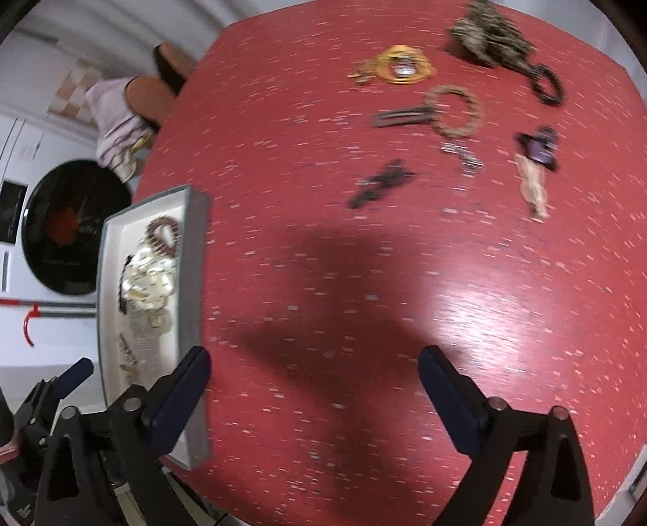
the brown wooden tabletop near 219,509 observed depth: No brown wooden tabletop visible
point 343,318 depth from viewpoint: 188 millimetres
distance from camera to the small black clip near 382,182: 190 millimetres
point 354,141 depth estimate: 206 millimetres
